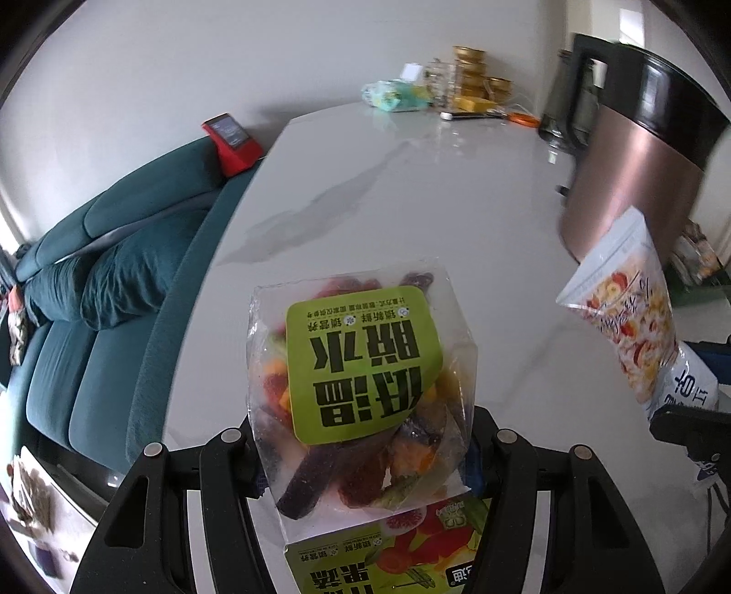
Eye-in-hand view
what is distance of the surface at [324, 400] to the camera
=> 2.4 inches
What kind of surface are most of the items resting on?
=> They are on a smooth, glossy white tabletop.
Which is nearer to us in this shot, the spot near [397, 97] or the green label near [361, 379]?
=> the green label
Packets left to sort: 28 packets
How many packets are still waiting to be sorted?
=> There are 28 packets left to sort.
What depth would a depth sensor at the camera report for the white table near [411, 192]?
=> 12.3 inches
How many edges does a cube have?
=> A cube has 12 edges.
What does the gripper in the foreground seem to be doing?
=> It seems to be picking up or moving a snack packet with its jaws.
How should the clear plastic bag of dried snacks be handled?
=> Grip gently to avoid crushing it.
